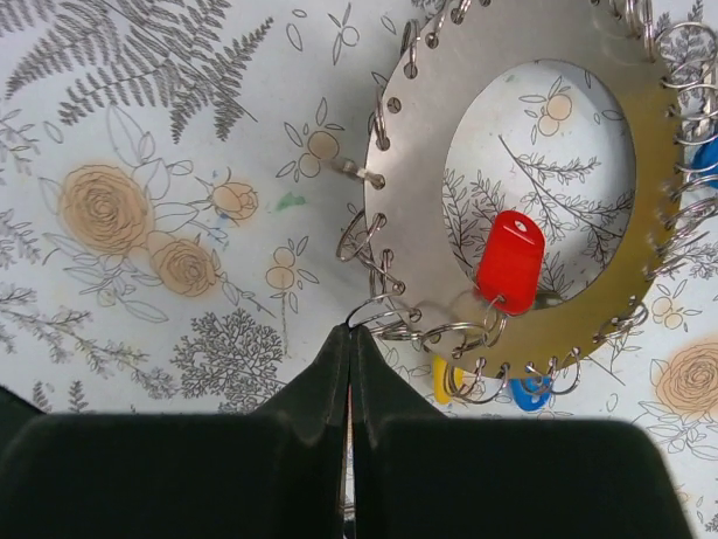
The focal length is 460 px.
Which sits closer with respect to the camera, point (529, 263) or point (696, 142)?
point (529, 263)

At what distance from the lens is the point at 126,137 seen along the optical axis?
0.609 ft

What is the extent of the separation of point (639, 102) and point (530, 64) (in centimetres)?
4.3

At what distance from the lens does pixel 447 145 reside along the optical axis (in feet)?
0.487

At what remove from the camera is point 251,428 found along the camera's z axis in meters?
0.033

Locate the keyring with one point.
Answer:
(425, 165)

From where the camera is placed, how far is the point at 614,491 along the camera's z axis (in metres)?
0.030

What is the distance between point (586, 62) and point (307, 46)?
10.3 cm

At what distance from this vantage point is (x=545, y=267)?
20.4cm

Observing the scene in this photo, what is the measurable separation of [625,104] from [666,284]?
86 mm

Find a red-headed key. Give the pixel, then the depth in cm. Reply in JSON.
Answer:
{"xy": [511, 262], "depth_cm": 15.8}

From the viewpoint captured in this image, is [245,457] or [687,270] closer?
[245,457]

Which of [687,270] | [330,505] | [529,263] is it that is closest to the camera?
[330,505]

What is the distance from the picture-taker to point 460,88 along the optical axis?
148 mm

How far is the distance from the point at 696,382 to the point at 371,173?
202 mm

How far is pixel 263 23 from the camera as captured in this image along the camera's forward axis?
0.172 m

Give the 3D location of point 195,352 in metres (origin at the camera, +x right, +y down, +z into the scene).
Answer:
(-0.079, 0.040, 0.220)

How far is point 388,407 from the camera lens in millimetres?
81

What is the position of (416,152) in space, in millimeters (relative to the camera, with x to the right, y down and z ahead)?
(18, -36, 144)
